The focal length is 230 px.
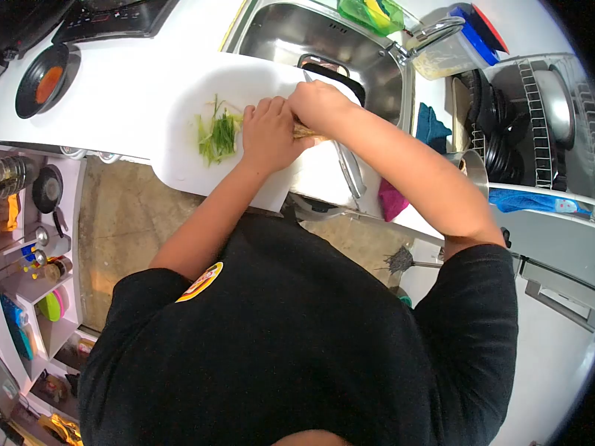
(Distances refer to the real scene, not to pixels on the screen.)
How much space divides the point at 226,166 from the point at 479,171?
60.8 cm

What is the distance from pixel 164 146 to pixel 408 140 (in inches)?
13.80

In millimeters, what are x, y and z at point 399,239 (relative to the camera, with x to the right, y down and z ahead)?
(807, 130, 1674)

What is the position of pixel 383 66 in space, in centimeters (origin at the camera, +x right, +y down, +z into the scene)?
(27.3, -46.6, 52.8)

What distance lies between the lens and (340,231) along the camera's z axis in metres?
1.410

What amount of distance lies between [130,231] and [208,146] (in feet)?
3.081

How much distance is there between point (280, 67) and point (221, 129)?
17.2 cm

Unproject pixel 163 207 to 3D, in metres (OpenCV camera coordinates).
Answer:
(-0.669, -0.081, 0.997)

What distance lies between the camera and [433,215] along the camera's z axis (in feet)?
0.722

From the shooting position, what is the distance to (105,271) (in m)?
0.990

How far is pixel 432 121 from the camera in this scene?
48.2 centimetres

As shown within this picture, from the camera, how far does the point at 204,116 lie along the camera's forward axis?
328 mm

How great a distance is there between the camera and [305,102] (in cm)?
26.3

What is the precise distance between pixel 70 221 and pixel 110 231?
0.992ft

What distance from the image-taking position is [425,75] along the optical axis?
465 millimetres

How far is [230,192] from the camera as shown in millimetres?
280

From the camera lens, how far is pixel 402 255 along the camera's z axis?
1612 millimetres

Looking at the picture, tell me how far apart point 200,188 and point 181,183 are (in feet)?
0.108
